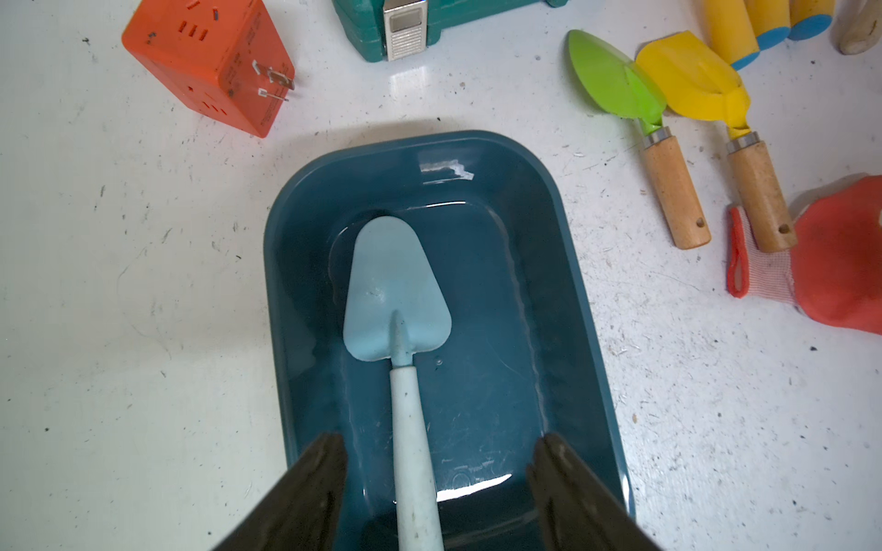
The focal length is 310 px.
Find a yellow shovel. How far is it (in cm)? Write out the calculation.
Position in the image: (699, 83)
Edges: (667, 37), (794, 230)
Size in pixels = √((794 − 667)² + (230 − 37)²) = 231 px
Actual size ≈ 17.7 cm
Depth = focal length × actual size / size in pixels = 310 × 17.7 / 231 = 23.8 cm
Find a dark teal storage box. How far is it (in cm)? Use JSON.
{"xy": [365, 39], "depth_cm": 22.2}
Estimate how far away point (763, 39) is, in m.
0.270
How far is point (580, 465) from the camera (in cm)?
7.6
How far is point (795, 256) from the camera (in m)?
0.246
